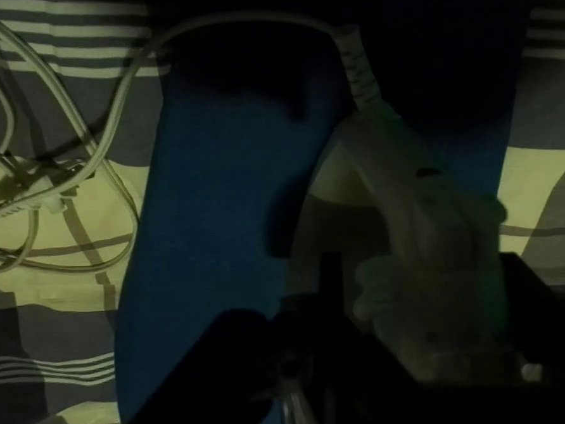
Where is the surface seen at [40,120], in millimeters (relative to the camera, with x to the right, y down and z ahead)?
(-133, -50, 275)

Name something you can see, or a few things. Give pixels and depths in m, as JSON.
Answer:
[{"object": "iron", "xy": [427, 234], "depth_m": 0.144}]

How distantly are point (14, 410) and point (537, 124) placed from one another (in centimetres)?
52.3

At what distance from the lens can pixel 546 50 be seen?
24.1cm

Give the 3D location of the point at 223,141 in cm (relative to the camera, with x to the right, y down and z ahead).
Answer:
(-3.4, -4.1, 27.5)

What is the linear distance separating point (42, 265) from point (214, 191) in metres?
0.149

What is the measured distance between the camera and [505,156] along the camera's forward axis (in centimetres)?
28.9

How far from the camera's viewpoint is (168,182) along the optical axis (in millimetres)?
299

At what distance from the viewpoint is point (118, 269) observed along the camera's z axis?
0.363m

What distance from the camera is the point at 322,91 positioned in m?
0.253

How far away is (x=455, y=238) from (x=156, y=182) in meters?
0.209

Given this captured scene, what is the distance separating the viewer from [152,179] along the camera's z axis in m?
0.299

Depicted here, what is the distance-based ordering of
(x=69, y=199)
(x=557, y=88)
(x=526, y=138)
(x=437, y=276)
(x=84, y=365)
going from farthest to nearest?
(x=84, y=365)
(x=69, y=199)
(x=526, y=138)
(x=557, y=88)
(x=437, y=276)

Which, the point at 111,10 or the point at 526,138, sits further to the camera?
the point at 526,138

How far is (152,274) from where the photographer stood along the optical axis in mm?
361

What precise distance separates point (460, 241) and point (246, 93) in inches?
6.14

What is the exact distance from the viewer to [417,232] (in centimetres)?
14.8

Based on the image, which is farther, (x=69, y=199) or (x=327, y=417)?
(x=69, y=199)
